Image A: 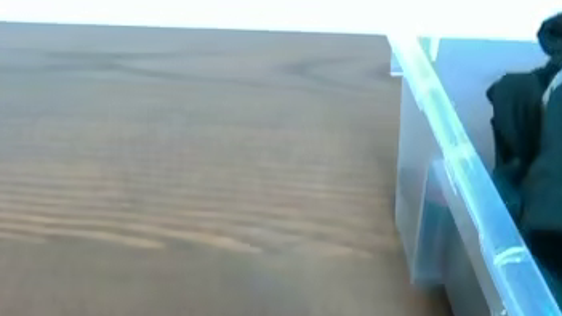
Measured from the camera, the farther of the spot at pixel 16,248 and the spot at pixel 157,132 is the spot at pixel 157,132.
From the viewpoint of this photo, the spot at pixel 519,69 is 30.6 cm away.
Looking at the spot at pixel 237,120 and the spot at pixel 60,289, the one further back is the spot at pixel 237,120.
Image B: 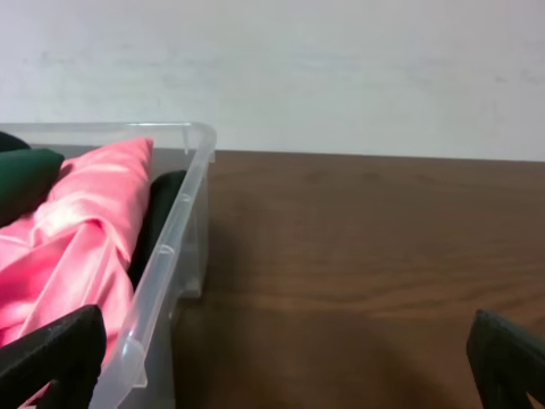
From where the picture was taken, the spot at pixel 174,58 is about 54.9 cm away.
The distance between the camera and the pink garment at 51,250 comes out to 18.5 cm.
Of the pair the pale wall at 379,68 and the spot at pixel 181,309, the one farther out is the pale wall at 379,68.
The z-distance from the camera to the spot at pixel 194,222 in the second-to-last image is 34.7 cm.
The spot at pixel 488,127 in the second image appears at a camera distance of 57.3 cm.
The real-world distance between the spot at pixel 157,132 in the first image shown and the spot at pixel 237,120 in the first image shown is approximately 6.7 cm.
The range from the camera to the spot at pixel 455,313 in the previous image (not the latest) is 26.7 cm.
